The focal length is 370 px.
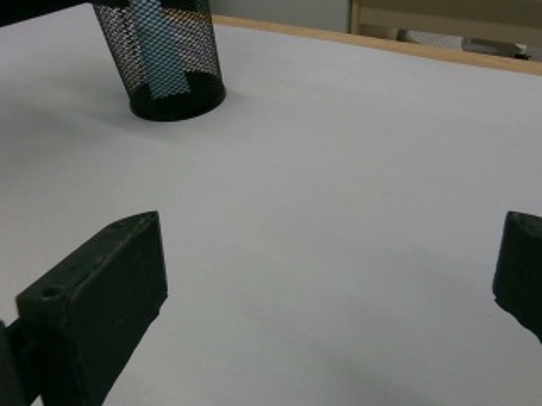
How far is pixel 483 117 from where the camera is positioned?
27.4 centimetres

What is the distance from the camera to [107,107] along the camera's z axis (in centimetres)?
33.0

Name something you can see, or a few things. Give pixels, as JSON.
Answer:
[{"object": "mesh cup", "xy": [192, 90]}]

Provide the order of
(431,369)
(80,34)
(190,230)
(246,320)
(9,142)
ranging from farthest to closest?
1. (80,34)
2. (9,142)
3. (190,230)
4. (246,320)
5. (431,369)

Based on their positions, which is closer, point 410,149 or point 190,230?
point 190,230

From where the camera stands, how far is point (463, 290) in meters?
0.165

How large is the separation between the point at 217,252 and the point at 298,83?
207mm

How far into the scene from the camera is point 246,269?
18.5 cm

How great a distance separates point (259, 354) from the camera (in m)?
0.152

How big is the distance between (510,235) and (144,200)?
19.9cm

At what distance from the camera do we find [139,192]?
0.782ft

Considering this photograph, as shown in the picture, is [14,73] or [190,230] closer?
[190,230]

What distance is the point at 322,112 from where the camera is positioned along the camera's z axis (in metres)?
0.297

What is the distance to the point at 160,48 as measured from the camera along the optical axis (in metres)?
0.268

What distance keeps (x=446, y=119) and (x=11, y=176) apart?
12.43 inches

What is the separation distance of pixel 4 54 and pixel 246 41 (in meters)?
0.284

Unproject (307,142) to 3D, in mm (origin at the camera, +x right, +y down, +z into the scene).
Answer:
(27, -44, 266)

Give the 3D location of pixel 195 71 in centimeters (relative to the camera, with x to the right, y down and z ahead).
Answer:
(-5.8, -10.2, 28.9)
